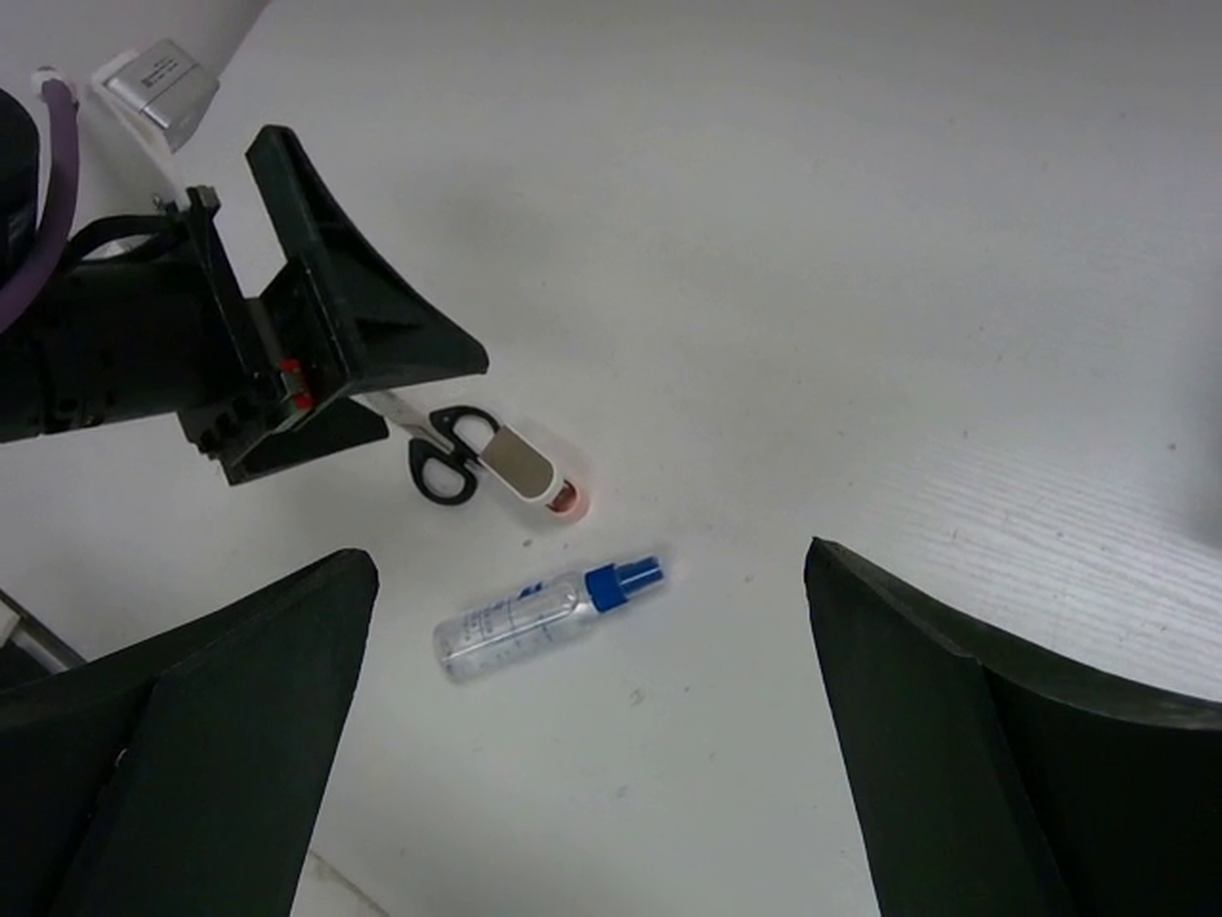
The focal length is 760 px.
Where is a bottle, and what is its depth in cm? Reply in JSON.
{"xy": [558, 610], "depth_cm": 38.6}
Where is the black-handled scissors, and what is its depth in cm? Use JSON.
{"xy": [440, 444], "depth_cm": 47.3}
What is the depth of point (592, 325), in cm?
47.0
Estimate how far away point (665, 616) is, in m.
0.396
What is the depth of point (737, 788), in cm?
35.7
